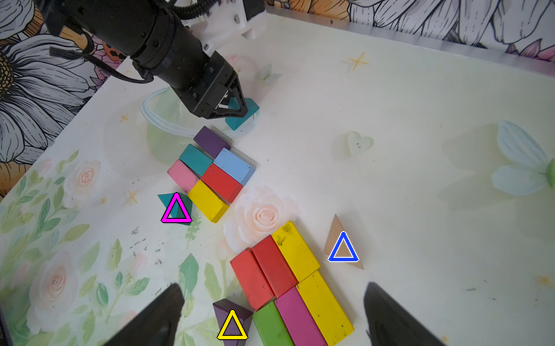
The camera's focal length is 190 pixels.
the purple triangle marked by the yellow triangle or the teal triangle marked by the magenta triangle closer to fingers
The purple triangle.
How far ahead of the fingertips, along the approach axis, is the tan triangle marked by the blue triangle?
Close to 9.2 centimeters.
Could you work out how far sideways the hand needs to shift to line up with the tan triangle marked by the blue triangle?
Should be 7.3 centimeters right.
